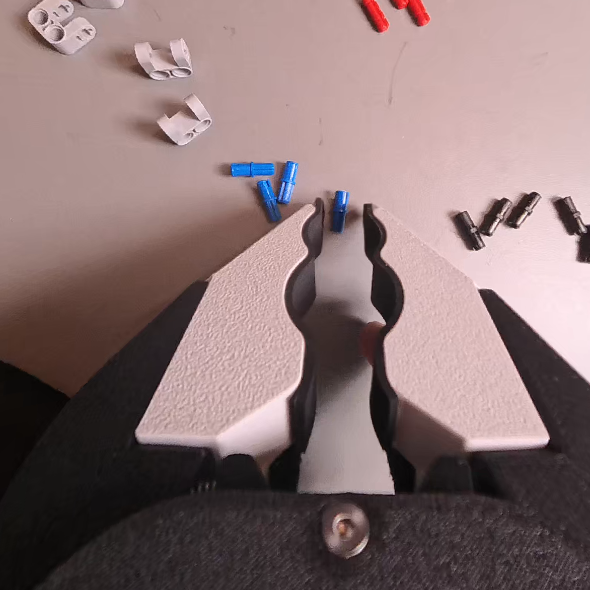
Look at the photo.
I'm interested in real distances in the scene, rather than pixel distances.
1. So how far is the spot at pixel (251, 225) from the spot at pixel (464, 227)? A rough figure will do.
8 centimetres
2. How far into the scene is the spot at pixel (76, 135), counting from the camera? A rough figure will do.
16 centimetres
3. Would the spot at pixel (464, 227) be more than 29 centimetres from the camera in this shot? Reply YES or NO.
NO
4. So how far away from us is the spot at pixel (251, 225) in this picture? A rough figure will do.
16 centimetres
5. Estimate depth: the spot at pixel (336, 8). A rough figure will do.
15 centimetres
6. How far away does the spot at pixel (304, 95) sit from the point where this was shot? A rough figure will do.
15 centimetres
